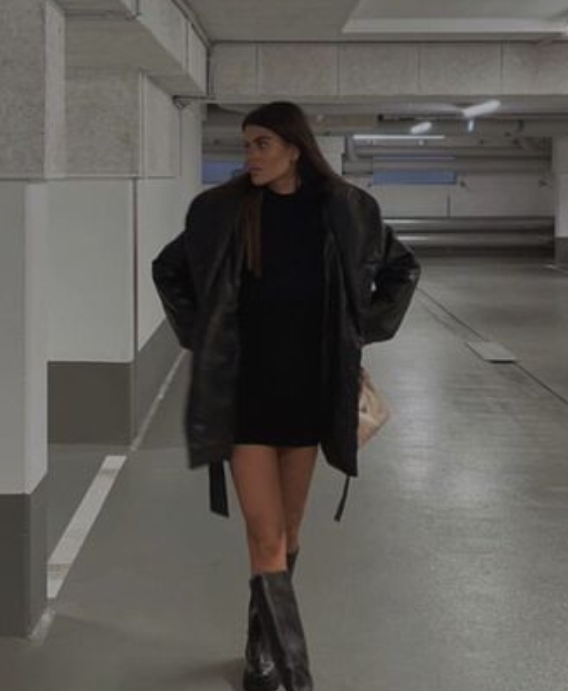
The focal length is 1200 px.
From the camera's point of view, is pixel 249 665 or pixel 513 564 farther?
pixel 513 564

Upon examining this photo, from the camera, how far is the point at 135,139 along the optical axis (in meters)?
6.94

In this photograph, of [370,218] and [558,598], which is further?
[558,598]

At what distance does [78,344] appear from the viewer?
7.05m

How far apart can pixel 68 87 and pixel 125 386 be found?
1.77 metres

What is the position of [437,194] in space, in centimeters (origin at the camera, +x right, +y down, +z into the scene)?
(353, -347, 2732)

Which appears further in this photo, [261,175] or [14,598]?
[14,598]

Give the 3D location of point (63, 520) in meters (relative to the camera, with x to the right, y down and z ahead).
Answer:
(-0.98, 0.77, 5.41)

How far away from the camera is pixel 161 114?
870 centimetres

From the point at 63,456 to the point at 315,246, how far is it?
12.6ft

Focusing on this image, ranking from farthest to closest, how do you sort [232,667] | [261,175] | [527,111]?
[527,111], [232,667], [261,175]

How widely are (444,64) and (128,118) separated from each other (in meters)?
3.71

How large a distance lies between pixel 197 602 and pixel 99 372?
2.87 m

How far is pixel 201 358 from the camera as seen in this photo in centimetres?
319

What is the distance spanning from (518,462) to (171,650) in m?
3.18

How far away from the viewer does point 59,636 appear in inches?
158

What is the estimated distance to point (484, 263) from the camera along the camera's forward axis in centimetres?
2280

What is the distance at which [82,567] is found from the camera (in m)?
4.72

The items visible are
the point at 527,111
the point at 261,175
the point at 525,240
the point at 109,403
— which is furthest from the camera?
the point at 525,240

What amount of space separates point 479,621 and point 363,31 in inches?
233

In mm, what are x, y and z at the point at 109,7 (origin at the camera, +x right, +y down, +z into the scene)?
(-647, -1248, 4316)

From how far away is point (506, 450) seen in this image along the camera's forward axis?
273 inches

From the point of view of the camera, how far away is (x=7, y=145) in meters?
3.83
